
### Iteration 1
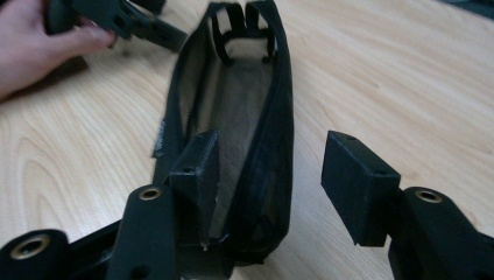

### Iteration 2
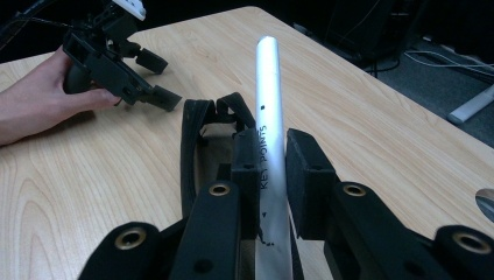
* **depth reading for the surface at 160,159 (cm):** 28
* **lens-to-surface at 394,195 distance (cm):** 27
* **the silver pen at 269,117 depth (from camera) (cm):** 11
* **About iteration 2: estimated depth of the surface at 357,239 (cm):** 6
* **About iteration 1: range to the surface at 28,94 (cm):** 25
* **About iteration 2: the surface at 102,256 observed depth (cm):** 5
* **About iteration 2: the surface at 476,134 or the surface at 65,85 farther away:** surface at 476,134
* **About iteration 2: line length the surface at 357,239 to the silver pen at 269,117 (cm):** 7
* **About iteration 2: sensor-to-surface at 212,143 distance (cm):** 30
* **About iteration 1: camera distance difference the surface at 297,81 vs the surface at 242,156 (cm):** 5
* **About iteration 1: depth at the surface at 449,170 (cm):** 19
